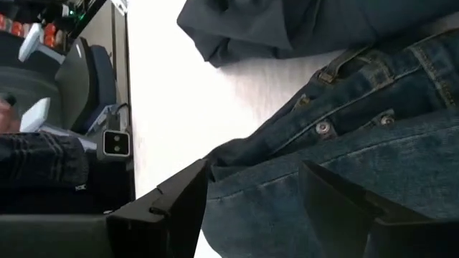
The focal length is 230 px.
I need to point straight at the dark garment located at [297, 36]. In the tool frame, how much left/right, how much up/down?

1.9 in right; 2.4 in up

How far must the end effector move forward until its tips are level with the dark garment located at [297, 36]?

5.0 in

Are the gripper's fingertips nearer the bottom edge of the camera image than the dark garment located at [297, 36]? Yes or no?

Yes

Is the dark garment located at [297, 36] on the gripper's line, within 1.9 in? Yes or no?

No

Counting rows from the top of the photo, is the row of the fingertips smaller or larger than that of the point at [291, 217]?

Smaller

